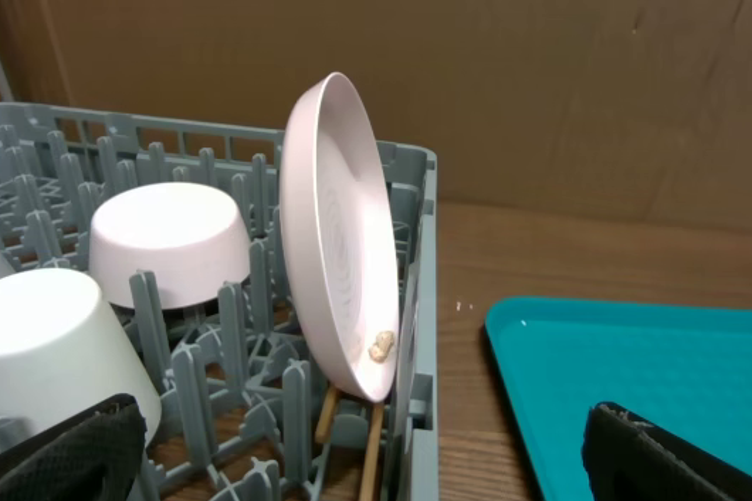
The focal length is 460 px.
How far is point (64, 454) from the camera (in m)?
0.071
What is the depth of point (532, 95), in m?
0.534
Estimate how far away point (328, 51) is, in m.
0.530
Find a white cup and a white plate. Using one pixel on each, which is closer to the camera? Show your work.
White cup: at (34, 339), depth ≈ 17.6 cm
White plate: at (334, 210), depth ≈ 30.3 cm
Depths: 17.6 < 30.3
Answer: white cup
